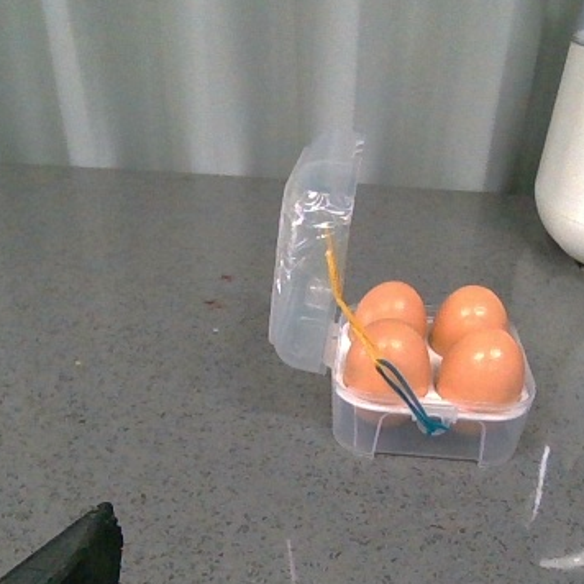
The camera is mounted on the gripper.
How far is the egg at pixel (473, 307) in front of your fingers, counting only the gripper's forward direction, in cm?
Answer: Something like 24.3 cm.
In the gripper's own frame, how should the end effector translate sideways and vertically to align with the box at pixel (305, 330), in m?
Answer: Move the gripper 0.019 m left and 0.057 m down.
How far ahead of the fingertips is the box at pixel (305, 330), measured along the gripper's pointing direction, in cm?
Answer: Around 19.7 cm forward.
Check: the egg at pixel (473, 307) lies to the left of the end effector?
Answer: Nope.
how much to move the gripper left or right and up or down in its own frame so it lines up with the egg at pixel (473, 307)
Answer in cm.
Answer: Move 6.8 cm right and 6.5 cm down.
